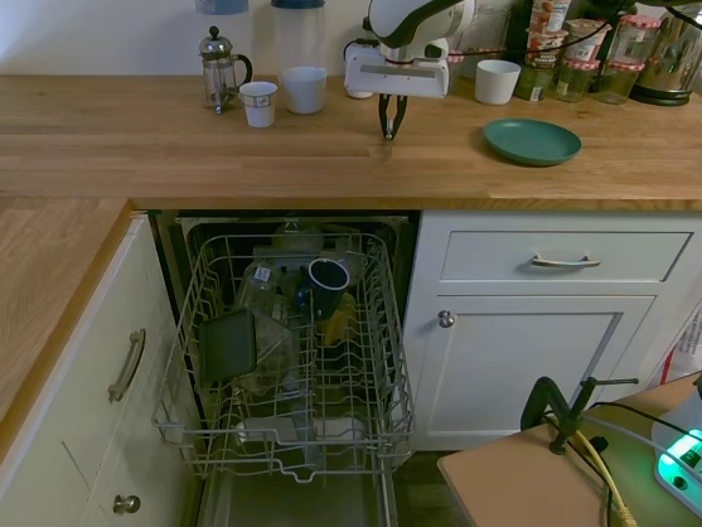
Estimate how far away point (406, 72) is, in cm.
94.7
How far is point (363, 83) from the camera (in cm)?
97.2
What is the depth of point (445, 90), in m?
0.951
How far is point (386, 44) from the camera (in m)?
0.792
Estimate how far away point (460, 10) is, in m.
0.784
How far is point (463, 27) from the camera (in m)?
0.811
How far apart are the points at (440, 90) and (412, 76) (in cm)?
6.0
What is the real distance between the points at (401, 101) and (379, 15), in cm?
24.7
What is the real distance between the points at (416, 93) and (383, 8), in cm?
24.3
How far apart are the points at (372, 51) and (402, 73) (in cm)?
7.1
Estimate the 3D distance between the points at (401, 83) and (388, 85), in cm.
2.4
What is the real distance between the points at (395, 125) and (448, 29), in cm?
24.9
